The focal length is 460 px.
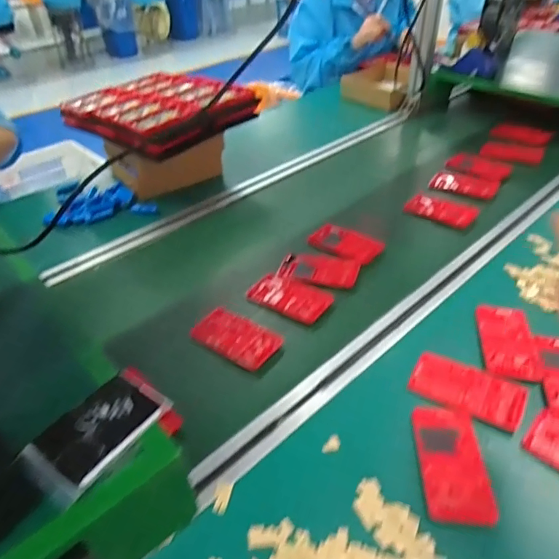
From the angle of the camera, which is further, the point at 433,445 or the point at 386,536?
the point at 433,445

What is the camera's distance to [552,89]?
2057mm

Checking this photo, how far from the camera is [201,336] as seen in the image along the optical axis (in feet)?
1.999

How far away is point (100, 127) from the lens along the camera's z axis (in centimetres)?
84.7

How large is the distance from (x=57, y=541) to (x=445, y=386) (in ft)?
1.357

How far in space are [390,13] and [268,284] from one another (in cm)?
125.0

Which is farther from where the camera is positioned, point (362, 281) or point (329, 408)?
point (362, 281)

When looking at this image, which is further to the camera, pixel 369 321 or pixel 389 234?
pixel 389 234

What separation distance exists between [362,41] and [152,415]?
1361 millimetres

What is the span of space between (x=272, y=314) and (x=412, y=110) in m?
0.792

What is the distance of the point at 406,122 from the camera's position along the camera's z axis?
1.213 m

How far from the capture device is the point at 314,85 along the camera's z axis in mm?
1461

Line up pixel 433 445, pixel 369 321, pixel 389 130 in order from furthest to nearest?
pixel 389 130 → pixel 369 321 → pixel 433 445

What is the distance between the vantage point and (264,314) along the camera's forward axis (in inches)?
25.86

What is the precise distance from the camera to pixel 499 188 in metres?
0.890

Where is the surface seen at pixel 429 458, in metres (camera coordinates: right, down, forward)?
(0.154, 0.184, 0.470)

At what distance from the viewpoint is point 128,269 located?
704 mm

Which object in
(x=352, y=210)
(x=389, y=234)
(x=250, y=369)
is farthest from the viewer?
(x=352, y=210)

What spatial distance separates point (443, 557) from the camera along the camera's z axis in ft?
1.330

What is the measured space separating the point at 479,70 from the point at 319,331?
0.901 metres

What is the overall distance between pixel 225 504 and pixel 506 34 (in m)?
1.384

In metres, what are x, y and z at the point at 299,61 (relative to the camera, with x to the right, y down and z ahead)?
(0.064, -0.693, 1.457)

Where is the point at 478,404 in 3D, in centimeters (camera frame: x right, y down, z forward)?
(22.4, 14.1, 51.6)
